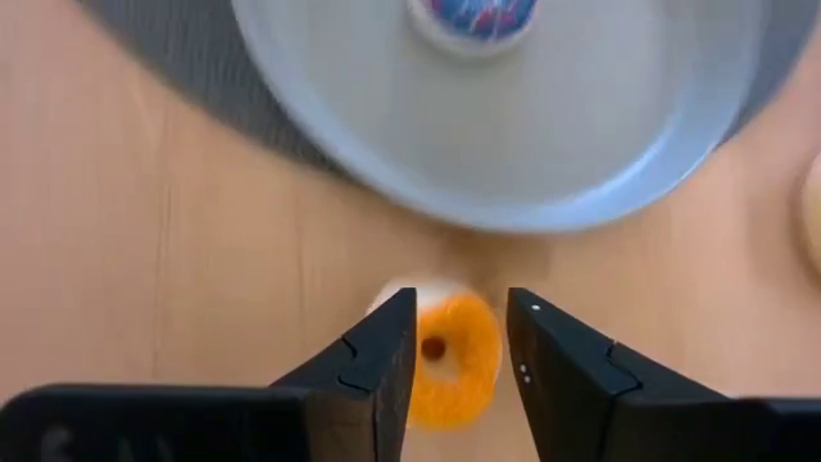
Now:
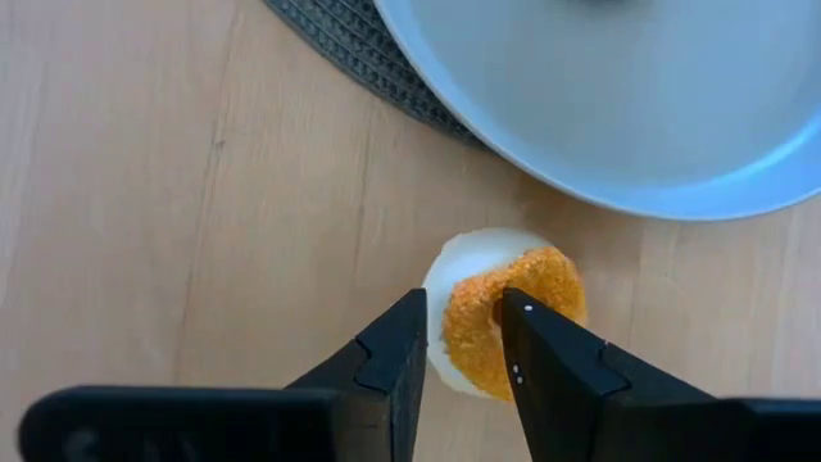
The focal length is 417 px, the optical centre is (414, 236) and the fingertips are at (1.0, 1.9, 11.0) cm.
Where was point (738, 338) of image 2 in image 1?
[649, 322]
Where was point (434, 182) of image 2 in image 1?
[360, 231]
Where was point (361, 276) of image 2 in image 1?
[308, 313]
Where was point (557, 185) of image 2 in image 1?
[466, 222]
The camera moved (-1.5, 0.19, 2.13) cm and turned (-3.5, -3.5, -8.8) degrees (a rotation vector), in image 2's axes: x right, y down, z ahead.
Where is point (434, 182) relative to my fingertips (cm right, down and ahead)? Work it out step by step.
Match in image 1: (360, 231)
Lens distortion: small
Without the rotation = (360, 231) rotated by (3.5, 3.5, 8.8) degrees = (389, 199)
Parallax in x = 389 − 434 = -45 px
Pixels from centre = 389 − 414 = -25 px
Depth = (focal length × move right − pixels from centre × move ahead) / parallax = (417 × (-1.5) − (-25) × 2.13) / (-45) = (-625.5 − (-53.25)) / (-45) = -572.25 / (-45) = 12.7 cm
Right of the camera = (x − centre x) × depth / focal length = (434 − 414) × 12.7 / 417 = 0.6 cm
Down from the camera = (y − centre y) × depth / focal length = (182 − 236) × 12.7 / 417 = -1.6 cm
Offset = (right, down, depth) − fingertips = (0.6, -1.6, 12.7) − (1.0, 1.9, 11.0) = (-0.4, -3.5, 1.7) cm
Would the fingertips close on that exact spot? no
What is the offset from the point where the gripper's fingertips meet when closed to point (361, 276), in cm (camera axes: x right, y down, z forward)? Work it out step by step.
Match in image 1: (308, 313)
Lens distortion: small
Without the rotation = (308, 313) rotated by (3.5, 3.5, 8.8) degrees = (327, 271)
Parallax in x = 327 − 361 = -34 px
Pixels from centre = 327 − 414 = -87 px
Depth = (focal length × move right − pixels from centre × move ahead) / parallax = (417 × (-1.5) − (-87) × 2.13) / (-34) = (-625.5 − (-185.31)) / (-34) = -440.19 / (-34) = 12.9 cm
Right of the camera = (x − centre x) × depth / focal length = (361 − 414) × 12.9 / 417 = -1.6 cm
Down from the camera = (y − centre y) × depth / focal length = (276 − 236) × 12.9 / 417 = 1.2 cm
Offset = (right, down, depth) − fingertips = (-1.6, 1.2, 12.9) − (1.0, 1.9, 11.0) = (-2.6, -0.7, 1.9) cm
Would the fingertips close on that exact spot? no
